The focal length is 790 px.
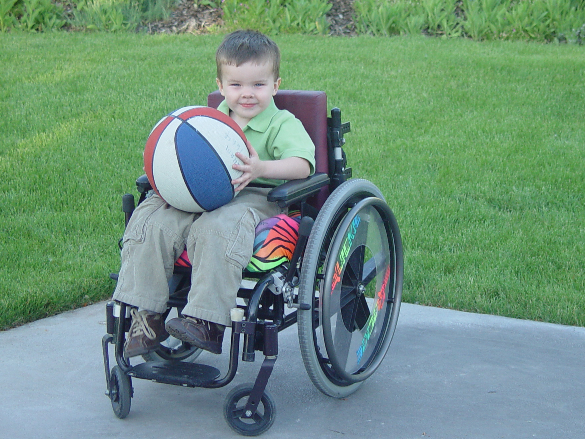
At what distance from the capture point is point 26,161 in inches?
200

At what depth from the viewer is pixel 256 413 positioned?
252 centimetres

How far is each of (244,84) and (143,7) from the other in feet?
21.1

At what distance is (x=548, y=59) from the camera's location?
277 inches

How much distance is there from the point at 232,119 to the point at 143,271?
0.59m

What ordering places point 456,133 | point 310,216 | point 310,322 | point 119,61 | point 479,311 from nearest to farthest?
point 310,322 → point 310,216 → point 479,311 → point 456,133 → point 119,61

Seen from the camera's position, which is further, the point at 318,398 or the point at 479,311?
the point at 479,311

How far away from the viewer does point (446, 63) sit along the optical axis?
7056mm

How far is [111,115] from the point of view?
589cm

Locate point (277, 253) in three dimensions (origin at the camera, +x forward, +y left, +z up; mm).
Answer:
(2557, 49, -108)

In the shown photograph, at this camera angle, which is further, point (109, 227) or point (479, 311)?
point (109, 227)

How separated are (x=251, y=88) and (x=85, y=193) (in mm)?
2262

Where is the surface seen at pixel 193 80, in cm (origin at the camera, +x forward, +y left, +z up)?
(657, 84, 117)

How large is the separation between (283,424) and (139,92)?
13.9 feet

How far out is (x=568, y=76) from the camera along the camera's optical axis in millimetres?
6665

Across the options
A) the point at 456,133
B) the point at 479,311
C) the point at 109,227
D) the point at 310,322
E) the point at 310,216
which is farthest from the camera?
the point at 456,133

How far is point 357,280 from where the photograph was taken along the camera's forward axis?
2773 millimetres

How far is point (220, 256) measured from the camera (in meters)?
2.42

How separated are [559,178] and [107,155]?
2933mm

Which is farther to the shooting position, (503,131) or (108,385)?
(503,131)

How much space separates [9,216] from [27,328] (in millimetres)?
1282

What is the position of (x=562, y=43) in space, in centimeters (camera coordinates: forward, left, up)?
(798, -275, 179)

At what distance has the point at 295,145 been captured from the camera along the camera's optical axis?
2.74 m
